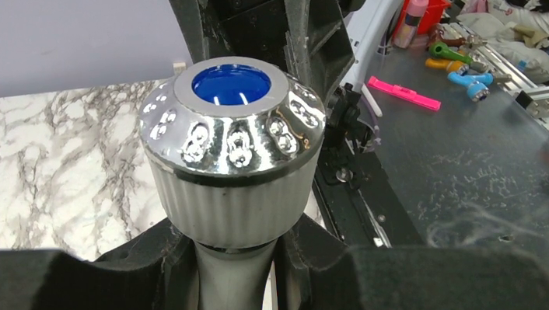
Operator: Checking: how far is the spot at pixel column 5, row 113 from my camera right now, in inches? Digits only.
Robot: 26
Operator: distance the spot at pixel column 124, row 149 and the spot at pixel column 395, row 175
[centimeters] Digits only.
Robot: 50
